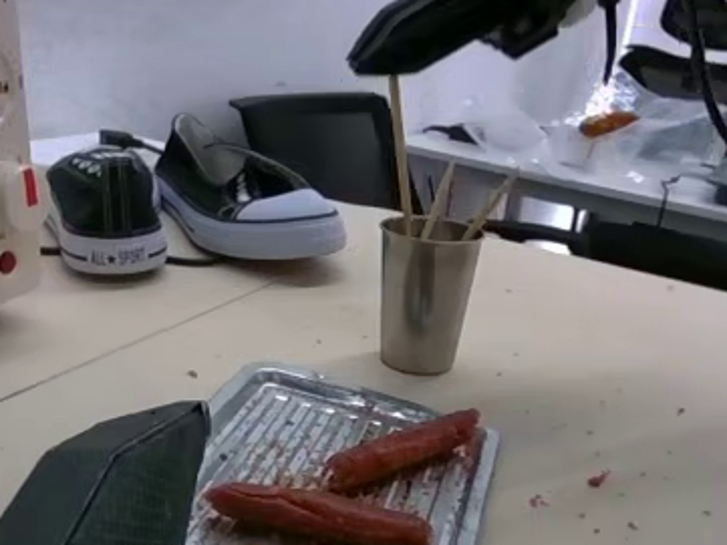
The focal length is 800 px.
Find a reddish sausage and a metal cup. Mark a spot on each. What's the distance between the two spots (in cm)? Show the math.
Reddish sausage: pixel (291, 511), depth ≈ 31.8 cm
Metal cup: pixel (429, 272), depth ≈ 46.7 cm
Gap across the image ≈ 13.0 cm
Depth gap = 46.7 - 31.8 = 14.9 cm
Distance = sqrt(gap across the image^2 + depth gap^2) = sqrt(13.0^2 + 14.9^2) = 19.8 cm
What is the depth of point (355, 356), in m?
0.512
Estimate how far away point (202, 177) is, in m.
0.717
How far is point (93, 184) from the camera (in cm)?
57.0
